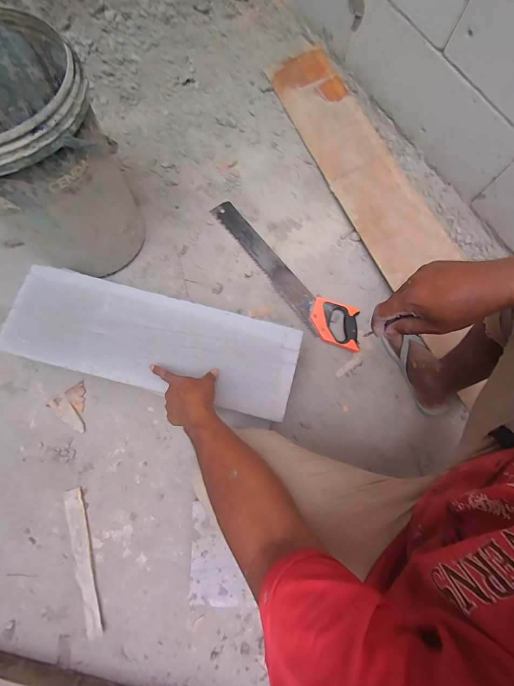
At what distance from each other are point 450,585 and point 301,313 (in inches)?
25.29

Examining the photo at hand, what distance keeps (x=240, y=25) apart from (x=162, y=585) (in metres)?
1.664

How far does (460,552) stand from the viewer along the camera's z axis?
0.251m

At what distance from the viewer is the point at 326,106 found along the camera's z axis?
0.935 m

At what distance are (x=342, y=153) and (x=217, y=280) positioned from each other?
0.519 m

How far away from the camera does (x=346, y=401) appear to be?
756mm

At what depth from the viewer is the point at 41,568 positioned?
2.196 feet

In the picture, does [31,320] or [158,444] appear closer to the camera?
[31,320]

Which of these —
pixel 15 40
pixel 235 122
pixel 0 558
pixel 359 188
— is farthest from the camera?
pixel 235 122

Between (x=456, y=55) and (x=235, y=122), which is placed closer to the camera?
(x=456, y=55)

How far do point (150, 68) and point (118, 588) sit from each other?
4.776 ft

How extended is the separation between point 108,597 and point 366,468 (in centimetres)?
64.1

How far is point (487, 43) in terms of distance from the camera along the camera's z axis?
0.657 metres

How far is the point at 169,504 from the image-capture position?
2.294 feet

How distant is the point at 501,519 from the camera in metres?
0.270

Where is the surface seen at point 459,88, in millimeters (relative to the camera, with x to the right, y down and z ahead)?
(484, -600, 731)

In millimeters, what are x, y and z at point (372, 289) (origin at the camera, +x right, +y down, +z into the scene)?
(318, -141, 822)

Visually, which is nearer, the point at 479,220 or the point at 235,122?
the point at 479,220

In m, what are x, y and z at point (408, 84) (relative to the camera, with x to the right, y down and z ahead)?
(0.424, -0.711, 0.864)

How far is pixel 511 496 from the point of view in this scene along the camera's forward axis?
25.9cm

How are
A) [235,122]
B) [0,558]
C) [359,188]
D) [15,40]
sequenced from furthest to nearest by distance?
[235,122] > [359,188] > [0,558] > [15,40]

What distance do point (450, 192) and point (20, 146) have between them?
1.006 metres

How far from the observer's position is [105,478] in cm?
71.8
